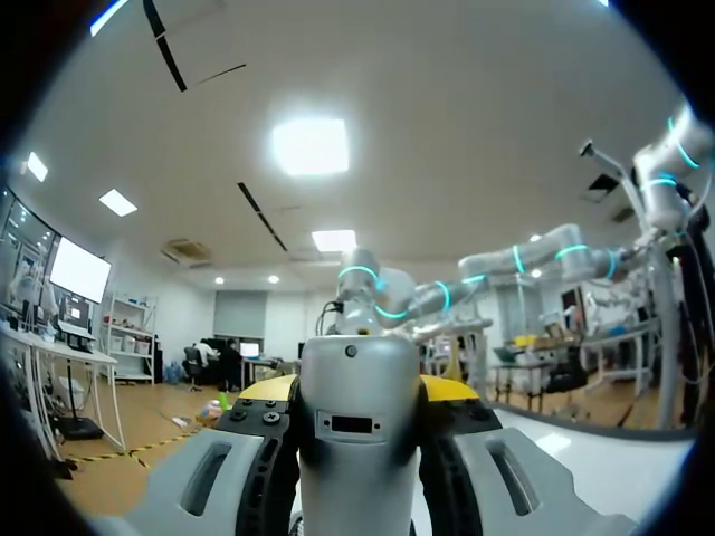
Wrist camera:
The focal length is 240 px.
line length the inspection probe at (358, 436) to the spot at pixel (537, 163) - 2.86 metres
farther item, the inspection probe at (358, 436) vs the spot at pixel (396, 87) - the spot at pixel (396, 87)
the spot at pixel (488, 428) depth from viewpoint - 0.06 metres
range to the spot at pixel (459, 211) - 2.83 metres
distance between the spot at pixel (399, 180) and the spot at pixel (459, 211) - 1.02 metres
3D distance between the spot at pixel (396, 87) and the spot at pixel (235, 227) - 2.70 metres
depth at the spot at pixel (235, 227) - 2.94 metres
